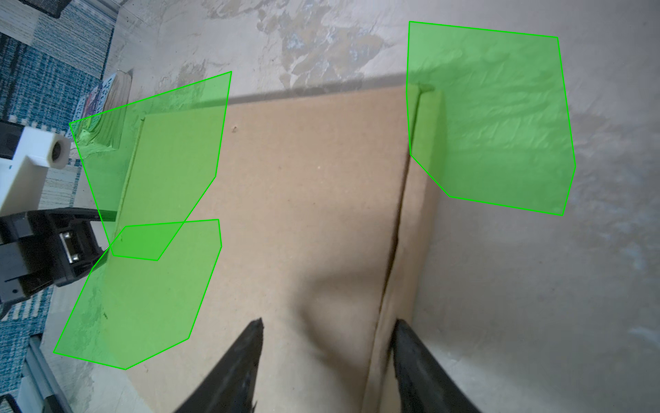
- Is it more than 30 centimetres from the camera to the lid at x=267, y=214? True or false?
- False.
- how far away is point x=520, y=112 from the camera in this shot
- 12.1 centimetres.
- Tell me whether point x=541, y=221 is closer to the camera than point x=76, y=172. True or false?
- True.
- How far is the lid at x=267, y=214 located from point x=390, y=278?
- 7.2 centimetres.
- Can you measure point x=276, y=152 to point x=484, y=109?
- 11.9 centimetres.
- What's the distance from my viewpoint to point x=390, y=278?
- 9.3 centimetres.
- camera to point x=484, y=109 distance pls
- 12.9 centimetres.
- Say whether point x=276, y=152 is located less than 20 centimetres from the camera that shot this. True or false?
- True.
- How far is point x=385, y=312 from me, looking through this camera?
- 9.2 centimetres.
